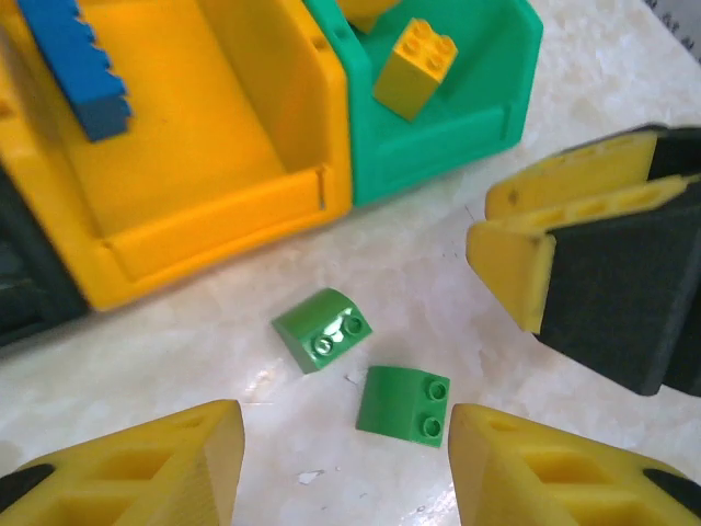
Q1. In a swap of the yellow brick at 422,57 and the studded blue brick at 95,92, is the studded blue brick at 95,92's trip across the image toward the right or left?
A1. right

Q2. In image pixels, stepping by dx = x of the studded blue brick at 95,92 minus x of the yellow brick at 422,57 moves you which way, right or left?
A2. left

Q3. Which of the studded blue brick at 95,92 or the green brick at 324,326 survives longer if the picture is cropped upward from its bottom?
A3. the studded blue brick

